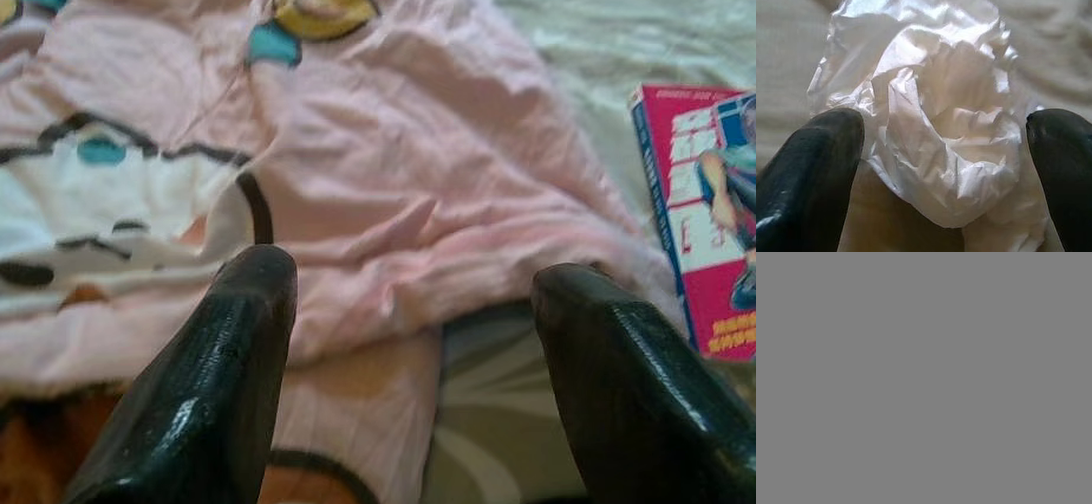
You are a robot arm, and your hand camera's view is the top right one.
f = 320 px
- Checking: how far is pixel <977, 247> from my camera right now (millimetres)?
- Close to 103 mm.
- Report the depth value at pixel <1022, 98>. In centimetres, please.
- The depth is 10.8 cm.
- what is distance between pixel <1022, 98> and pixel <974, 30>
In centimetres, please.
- Looks like 2.8 cm.
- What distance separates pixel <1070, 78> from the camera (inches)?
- The camera is 5.5 in from pixel <1070, 78>.
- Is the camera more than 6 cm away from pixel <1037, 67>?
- Yes.
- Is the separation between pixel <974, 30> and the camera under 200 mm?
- Yes.
